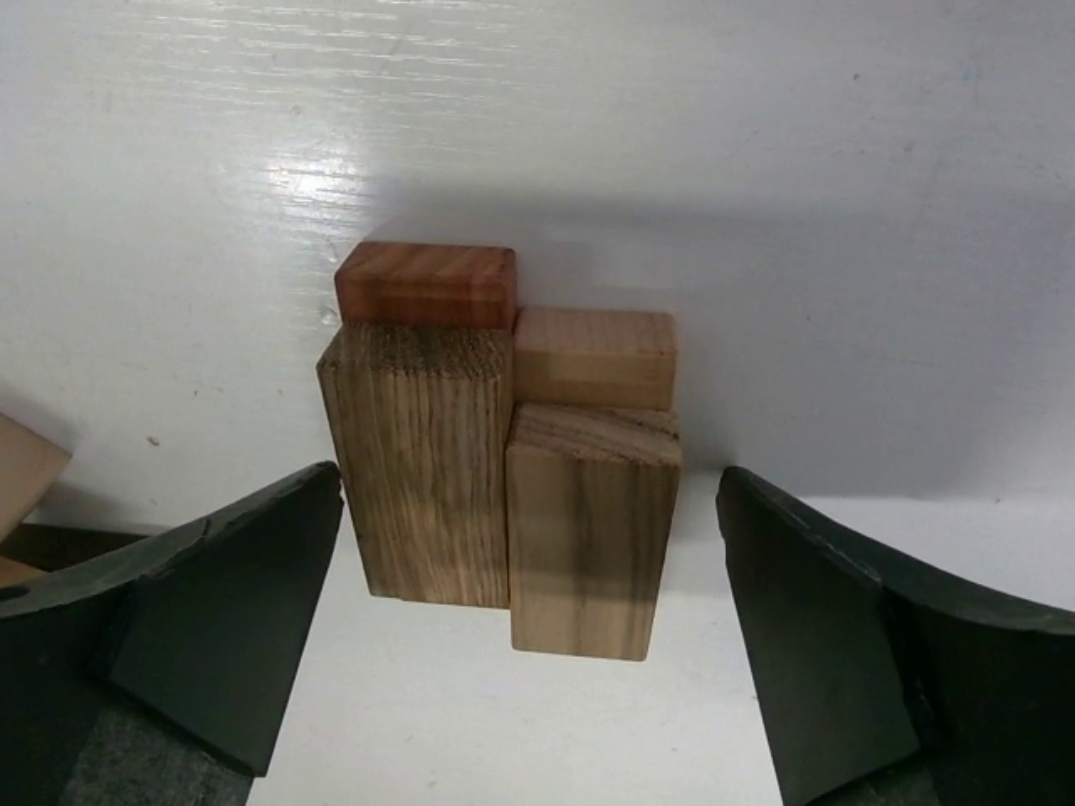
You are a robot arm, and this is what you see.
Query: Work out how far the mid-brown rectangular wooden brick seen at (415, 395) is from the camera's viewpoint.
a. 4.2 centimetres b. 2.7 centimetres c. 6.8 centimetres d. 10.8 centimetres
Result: d.
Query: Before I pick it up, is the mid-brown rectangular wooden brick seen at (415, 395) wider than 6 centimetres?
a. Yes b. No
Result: b.
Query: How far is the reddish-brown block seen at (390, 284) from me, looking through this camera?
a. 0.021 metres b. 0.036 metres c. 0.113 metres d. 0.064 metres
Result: c.
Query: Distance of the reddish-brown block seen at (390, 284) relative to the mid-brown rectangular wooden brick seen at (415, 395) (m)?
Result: 0.020 metres
